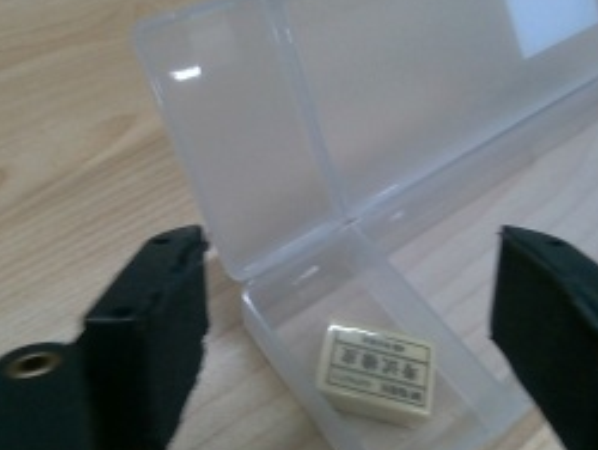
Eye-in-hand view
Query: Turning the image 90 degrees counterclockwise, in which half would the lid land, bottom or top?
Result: Top
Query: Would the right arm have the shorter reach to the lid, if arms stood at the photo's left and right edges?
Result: Yes
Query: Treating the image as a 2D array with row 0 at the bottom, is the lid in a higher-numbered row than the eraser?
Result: Yes
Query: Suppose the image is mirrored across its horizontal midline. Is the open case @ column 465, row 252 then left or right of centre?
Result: Right
